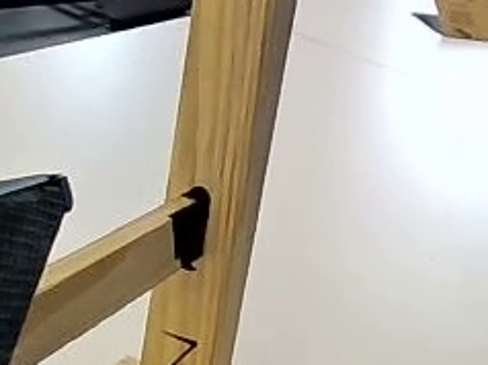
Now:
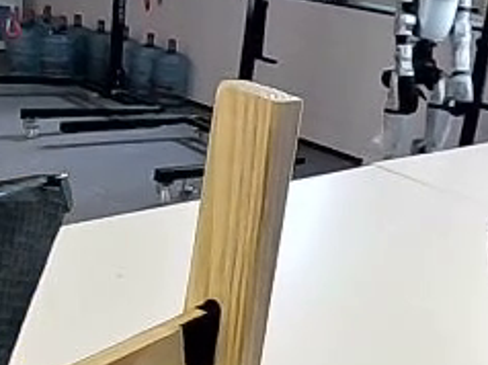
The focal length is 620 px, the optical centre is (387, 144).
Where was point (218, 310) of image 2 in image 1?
moved
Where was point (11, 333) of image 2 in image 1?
on the gripper
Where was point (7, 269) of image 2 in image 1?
on the gripper
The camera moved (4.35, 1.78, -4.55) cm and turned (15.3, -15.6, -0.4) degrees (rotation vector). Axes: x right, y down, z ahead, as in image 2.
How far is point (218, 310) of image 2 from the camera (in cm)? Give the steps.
Match in image 1: it moved, so can't triangulate
Depth by eye ≈ 21.4 cm
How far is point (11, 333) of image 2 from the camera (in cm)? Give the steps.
Match in image 1: it moves with the camera, so can't triangulate
Depth by eye ≈ 8.6 cm
